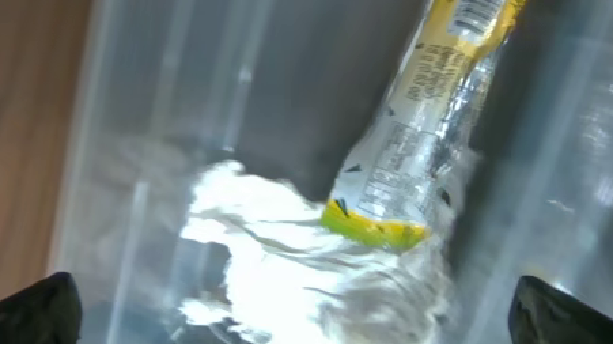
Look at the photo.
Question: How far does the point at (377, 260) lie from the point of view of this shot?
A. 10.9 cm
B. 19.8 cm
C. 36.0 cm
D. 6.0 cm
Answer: B

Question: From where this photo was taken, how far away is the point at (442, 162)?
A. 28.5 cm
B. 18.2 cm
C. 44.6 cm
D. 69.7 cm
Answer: B

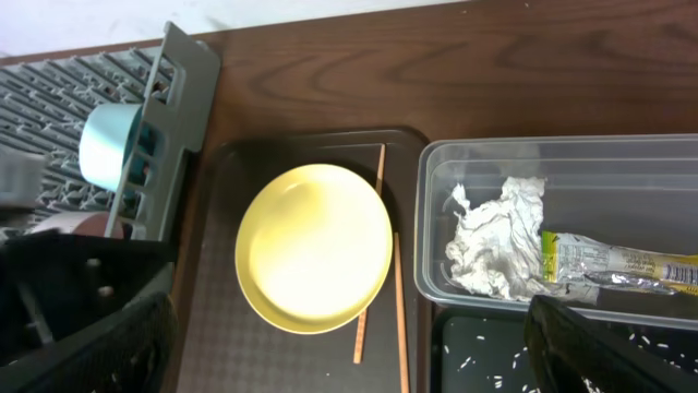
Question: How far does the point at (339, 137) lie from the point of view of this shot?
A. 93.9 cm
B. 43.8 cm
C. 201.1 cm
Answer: B

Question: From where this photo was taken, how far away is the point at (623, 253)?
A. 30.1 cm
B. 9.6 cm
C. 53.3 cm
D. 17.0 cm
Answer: A

